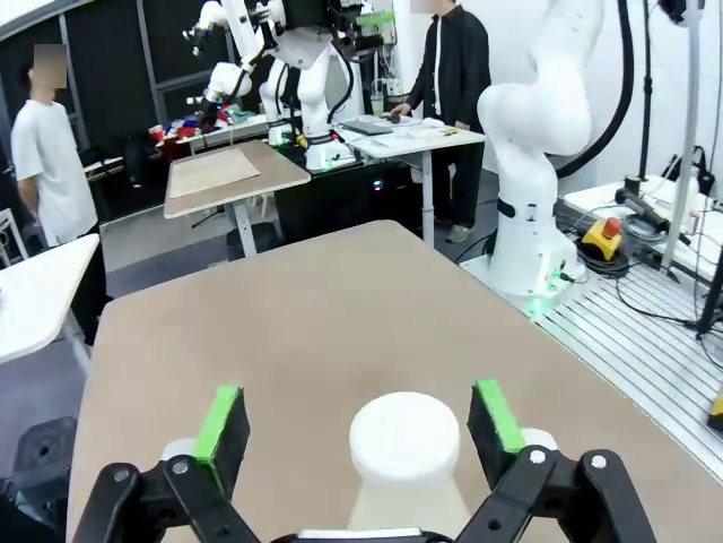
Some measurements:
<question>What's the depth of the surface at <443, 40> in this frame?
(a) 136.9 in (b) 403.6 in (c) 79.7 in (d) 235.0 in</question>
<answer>(c) 79.7 in</answer>
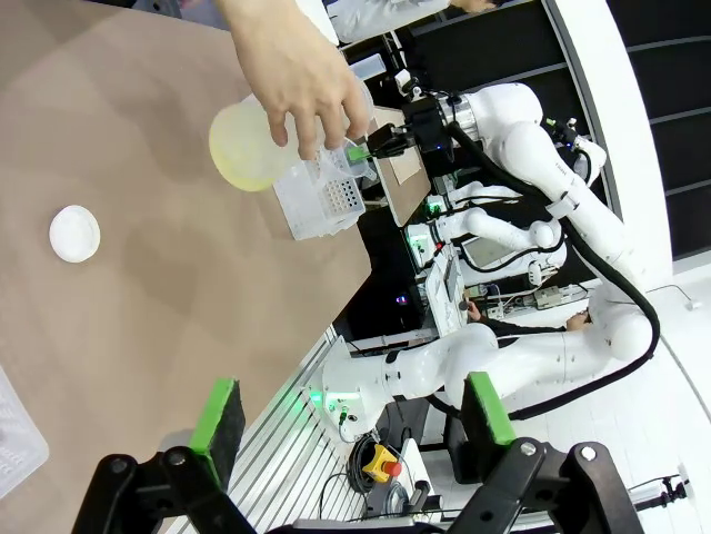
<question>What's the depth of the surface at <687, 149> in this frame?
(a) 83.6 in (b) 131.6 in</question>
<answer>(b) 131.6 in</answer>
